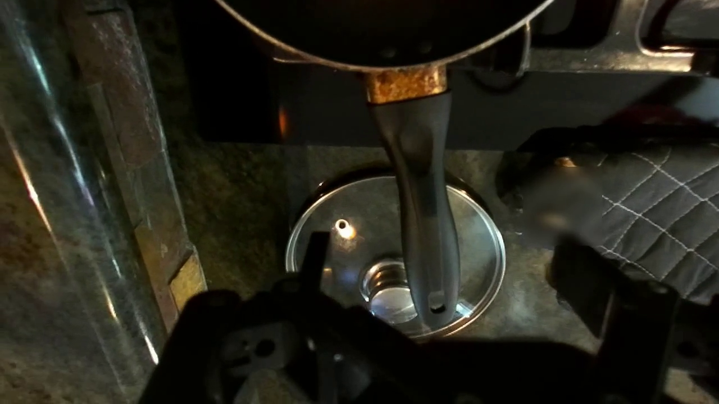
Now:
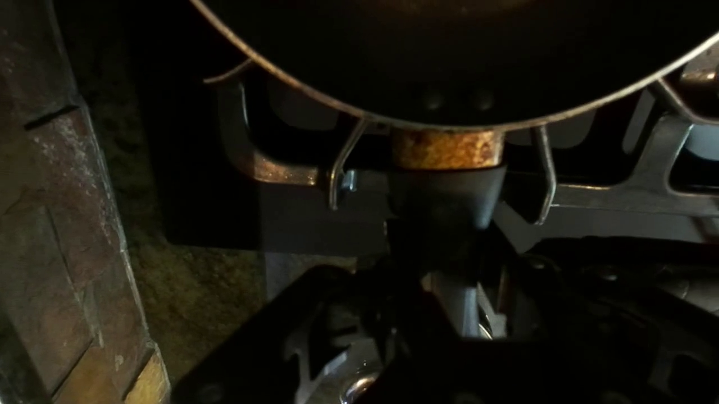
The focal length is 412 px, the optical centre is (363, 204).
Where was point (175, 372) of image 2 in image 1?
[211, 275]
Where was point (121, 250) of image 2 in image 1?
[162, 149]
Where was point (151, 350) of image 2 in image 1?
[190, 251]
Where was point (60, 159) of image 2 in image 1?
[112, 48]
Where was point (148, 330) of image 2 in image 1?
[187, 232]
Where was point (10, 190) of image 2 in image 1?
[77, 61]
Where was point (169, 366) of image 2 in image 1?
[206, 269]
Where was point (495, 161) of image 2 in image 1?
moved
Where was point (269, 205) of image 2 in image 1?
[288, 98]
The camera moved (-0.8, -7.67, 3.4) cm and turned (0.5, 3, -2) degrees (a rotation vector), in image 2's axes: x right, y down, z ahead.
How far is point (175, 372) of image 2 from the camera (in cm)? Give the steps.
In image 1: (211, 275)
Lens distortion: small
Corrected for the turn = (211, 275) rotated by (-0.5, -3, 2) degrees = (183, 274)
Parallax in y = 274 - 372 = -98 px
Pixels from centre = 274 - 204 = 70 px
Depth = (focal length * move down - pixels from centre * move ahead) / parallax = (412 * (-7.67) - 70 * 3.4) / (-98) = (-3160.04 - 238) / (-98) = -3398.04 / (-98) = 34.7 cm
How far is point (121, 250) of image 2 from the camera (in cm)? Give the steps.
In image 1: (162, 149)
Lens distortion: small
Corrected for the turn = (162, 149) rotated by (-0.5, -3, 2) degrees = (137, 144)
Parallax in y = 144 - 250 = -106 px
Pixels from centre = 144 - 204 = -60 px
Depth = (focal length * move down - pixels from centre * move ahead) / parallax = (412 * (-7.67) - (-60) * 3.4) / (-106) = (-3160.04 - (-204)) / (-106) = -2956.04 / (-106) = 27.9 cm
